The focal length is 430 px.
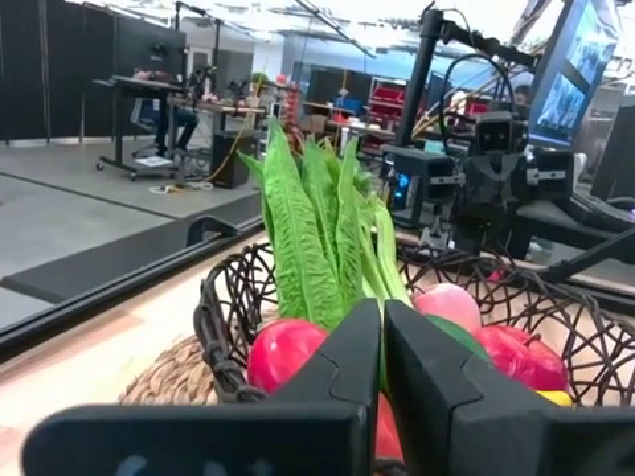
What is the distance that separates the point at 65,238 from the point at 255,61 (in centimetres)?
315.8

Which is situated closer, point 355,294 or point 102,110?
point 355,294

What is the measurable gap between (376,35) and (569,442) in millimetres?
5315

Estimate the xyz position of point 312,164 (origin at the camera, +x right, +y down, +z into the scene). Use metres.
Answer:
(-0.003, -0.062, 0.364)

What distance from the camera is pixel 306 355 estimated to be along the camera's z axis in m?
0.202

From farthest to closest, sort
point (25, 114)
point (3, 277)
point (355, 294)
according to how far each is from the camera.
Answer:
1. point (25, 114)
2. point (3, 277)
3. point (355, 294)

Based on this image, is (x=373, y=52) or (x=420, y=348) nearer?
(x=420, y=348)

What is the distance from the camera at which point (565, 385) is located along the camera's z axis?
277mm

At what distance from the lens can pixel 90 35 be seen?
4214 mm

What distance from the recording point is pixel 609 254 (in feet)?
2.109

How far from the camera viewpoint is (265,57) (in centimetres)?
479.8

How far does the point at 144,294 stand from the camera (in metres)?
0.482

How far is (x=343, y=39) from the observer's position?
15.793 ft

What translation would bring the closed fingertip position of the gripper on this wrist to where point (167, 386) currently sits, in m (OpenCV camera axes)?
(-0.134, 0.097, 0.233)

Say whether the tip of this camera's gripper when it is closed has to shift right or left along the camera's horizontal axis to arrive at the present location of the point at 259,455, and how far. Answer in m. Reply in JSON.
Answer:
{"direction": "left", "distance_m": 0.022}

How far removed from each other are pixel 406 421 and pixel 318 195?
0.277 metres

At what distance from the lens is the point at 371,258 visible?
34.0 cm

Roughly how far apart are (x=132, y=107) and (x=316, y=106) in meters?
1.898

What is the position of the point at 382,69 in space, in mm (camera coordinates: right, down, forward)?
(746, -1903, 4807)

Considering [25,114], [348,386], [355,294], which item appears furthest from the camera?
[25,114]

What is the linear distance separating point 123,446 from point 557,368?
0.308 metres

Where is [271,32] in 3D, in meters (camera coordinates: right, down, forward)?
(-0.492, -2.255, 4.739)

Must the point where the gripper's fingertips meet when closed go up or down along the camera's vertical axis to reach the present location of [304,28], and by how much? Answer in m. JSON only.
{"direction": "up", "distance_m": 2.348}

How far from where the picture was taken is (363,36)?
15.764 ft

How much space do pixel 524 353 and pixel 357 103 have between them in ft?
16.052

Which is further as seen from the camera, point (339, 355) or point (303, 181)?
point (303, 181)

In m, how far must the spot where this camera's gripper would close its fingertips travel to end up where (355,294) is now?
0.205
